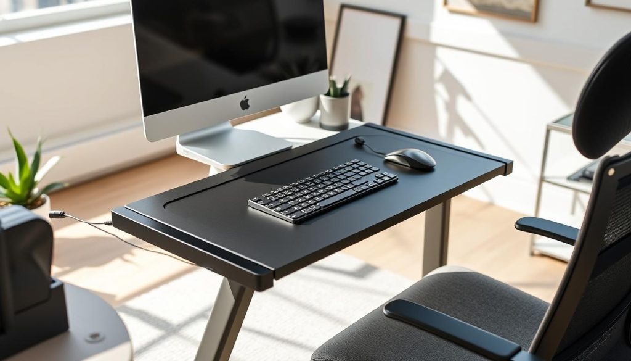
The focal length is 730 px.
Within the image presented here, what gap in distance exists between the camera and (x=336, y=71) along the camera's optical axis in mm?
4016

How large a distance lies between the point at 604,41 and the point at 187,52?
1915 mm

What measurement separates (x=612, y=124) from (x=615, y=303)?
0.47 m

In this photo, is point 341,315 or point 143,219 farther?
point 341,315

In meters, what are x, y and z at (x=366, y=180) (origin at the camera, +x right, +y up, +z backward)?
(0.12, 0.00, -1.74)

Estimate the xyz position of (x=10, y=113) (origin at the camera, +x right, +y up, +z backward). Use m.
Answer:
(-1.37, 0.30, -3.28)

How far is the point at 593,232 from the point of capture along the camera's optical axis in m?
1.15

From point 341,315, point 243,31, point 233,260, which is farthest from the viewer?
point 341,315

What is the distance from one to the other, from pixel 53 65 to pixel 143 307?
1.38m

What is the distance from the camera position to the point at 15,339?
114 cm

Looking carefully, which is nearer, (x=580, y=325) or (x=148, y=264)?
(x=580, y=325)

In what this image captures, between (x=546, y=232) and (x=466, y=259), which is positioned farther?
(x=466, y=259)

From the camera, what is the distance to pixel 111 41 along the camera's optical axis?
142 inches

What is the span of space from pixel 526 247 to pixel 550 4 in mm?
1030

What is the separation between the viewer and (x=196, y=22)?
70.0 inches

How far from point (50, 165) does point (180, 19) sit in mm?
1440

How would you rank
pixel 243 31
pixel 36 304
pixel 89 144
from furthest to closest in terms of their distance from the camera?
pixel 89 144 → pixel 243 31 → pixel 36 304

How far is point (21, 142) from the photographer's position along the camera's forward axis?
3.37 m

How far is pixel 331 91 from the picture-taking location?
220 centimetres

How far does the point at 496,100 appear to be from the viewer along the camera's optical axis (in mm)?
3402

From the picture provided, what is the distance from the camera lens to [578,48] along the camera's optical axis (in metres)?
3.02

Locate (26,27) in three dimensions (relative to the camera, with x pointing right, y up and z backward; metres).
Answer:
(-1.36, 0.72, -3.44)

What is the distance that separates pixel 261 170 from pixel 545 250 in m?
1.62
